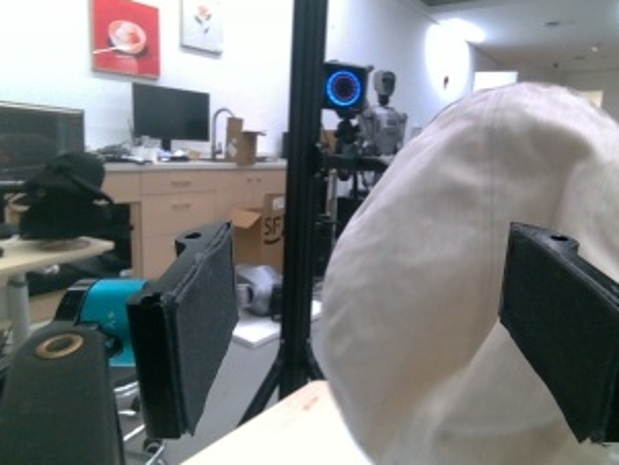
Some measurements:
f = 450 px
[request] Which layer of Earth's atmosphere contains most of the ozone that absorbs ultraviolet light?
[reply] Most of the ozone is found in the stratosphere.
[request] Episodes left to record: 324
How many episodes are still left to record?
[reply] There are 324 episodes left to record.
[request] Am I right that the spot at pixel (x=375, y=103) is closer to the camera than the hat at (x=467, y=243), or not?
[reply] no
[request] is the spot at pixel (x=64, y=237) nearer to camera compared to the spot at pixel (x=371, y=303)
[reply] no
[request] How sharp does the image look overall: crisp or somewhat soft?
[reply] Somewhat soft
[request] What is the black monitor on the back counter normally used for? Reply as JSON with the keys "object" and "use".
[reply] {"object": "monitor", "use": "displaying images and text from a computer"}
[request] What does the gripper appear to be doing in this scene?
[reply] Handling a pale fabric item
